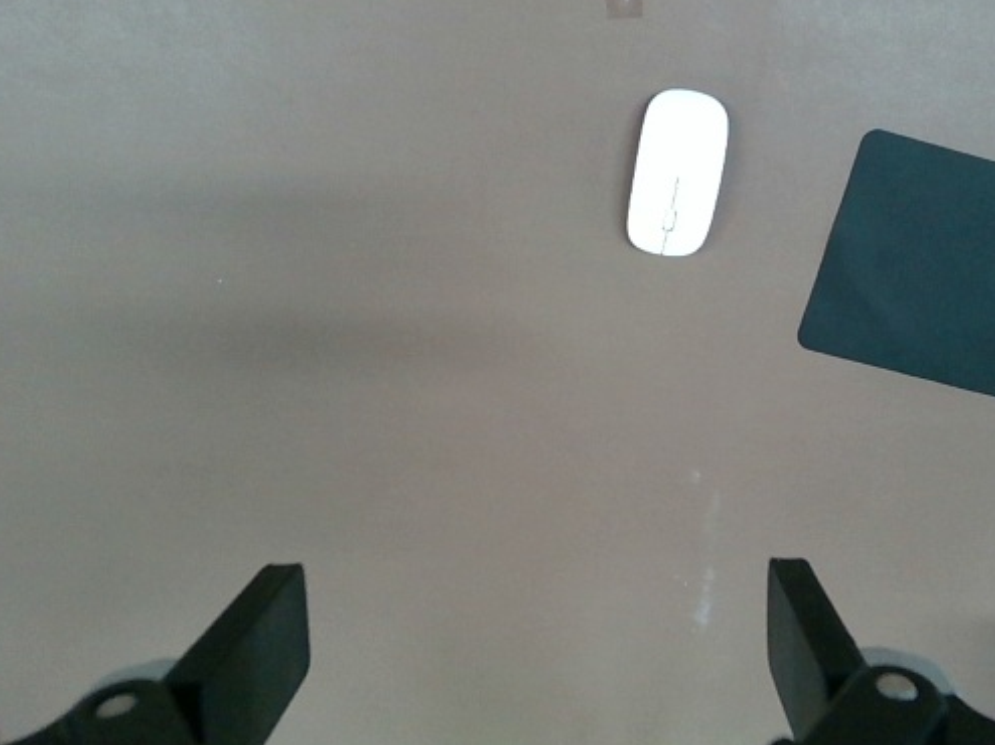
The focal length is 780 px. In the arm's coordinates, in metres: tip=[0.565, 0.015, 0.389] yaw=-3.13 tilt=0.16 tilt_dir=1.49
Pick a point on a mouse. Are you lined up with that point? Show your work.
Mouse: pixel (685, 121)
Spot straight below the gripper: (583, 229)
Error right in the image: about 0.071 m
Error up in the image: about 0.074 m
Image right, in the arm's axes = (cos(yaw), sin(yaw)) = (cos(-3.13), sin(-3.13)) = (-1.000, -0.012)
Image up, in the arm's axes = (-sin(yaw), cos(yaw)) = (0.012, -1.000)
Move = error right * image right + error up * image up = 0.071 * (-1.000, -0.012) + 0.074 * (0.012, -1.000) = (-0.070, -0.075) m
Target = tip + move = (0.565, 0.015) + (-0.070, -0.075) = (0.495, -0.060) m
Distance to move = sqrt((-0.070)^2 + (-0.075)^2) = 0.103 m
Lined up (within 0.02 m)? 0.103 >= 0.02, so no
